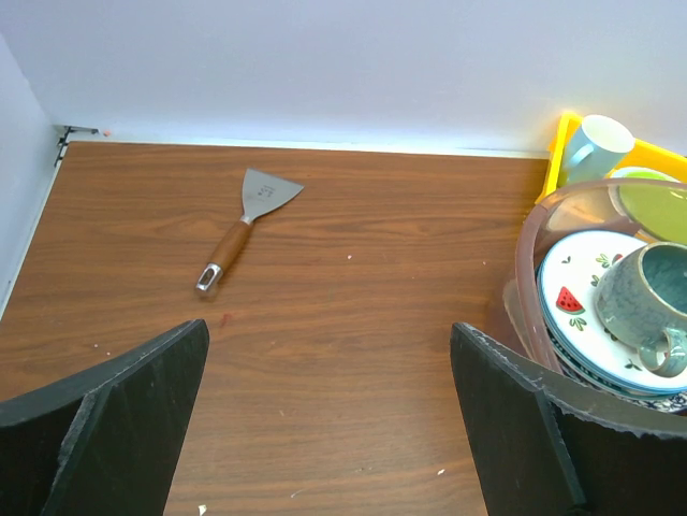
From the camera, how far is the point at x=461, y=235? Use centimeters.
approx. 60.5 cm

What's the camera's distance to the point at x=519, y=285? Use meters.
approx. 0.378 m

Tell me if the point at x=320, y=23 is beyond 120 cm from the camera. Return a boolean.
false

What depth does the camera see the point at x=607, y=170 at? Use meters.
approx. 0.640 m

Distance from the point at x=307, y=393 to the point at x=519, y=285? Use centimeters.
approx. 24.2 cm

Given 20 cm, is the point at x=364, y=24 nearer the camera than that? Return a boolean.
false

